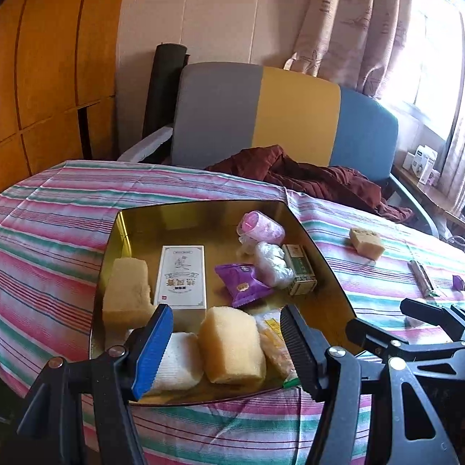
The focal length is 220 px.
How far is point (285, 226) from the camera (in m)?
0.352
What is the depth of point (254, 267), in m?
0.285
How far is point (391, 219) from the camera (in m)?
0.520
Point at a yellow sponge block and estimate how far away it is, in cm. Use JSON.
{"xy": [234, 358], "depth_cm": 16.1}
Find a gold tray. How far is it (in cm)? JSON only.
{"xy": [140, 232], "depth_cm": 34.5}
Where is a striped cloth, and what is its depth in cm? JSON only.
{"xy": [52, 212], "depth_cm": 37.7}
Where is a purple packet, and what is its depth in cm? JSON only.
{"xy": [238, 277], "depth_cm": 26.2}
